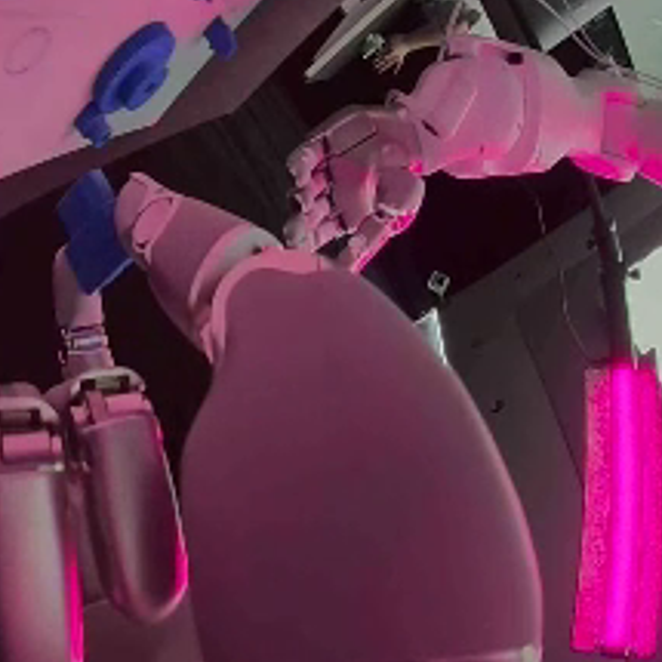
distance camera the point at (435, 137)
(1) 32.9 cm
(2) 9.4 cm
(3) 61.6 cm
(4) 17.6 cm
1
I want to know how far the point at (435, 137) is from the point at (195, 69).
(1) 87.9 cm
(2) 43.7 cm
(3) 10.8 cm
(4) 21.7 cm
4
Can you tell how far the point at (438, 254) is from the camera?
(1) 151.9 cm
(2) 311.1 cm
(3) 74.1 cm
2
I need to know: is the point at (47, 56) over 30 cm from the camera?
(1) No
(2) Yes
1
